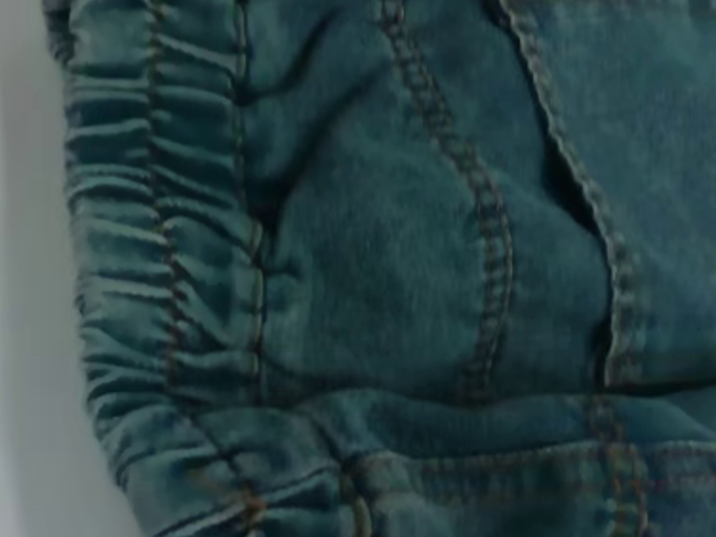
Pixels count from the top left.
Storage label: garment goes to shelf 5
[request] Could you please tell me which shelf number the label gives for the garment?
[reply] Shelf 5
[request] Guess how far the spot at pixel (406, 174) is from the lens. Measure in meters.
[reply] 0.256 m.
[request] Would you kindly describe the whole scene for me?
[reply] A close-up view shows a blue-green garment filling most of the photo, with a gathered, elastic-looking edge running down the left side. Lines of stitching and seams cross the cloth, and it is folded and creased towards the bottom. A plain pale surface is visible along the left edge.
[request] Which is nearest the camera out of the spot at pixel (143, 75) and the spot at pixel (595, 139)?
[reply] The spot at pixel (143, 75).
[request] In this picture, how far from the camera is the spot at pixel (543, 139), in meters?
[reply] 0.290 m.
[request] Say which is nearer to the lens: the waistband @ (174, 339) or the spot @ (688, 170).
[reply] The waistband.
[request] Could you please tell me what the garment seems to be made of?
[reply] Denim fabric
